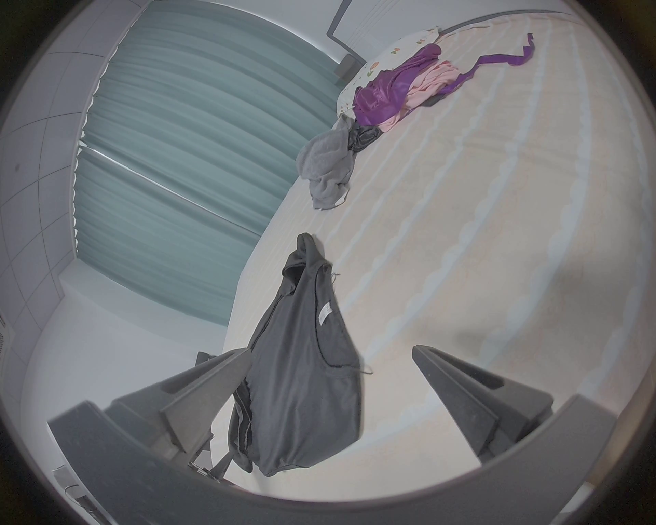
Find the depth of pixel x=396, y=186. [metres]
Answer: 0.250 metres
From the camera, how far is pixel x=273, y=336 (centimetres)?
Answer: 37.8 centimetres
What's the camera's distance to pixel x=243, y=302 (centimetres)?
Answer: 85.9 centimetres
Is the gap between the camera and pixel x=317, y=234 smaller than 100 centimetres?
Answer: Yep
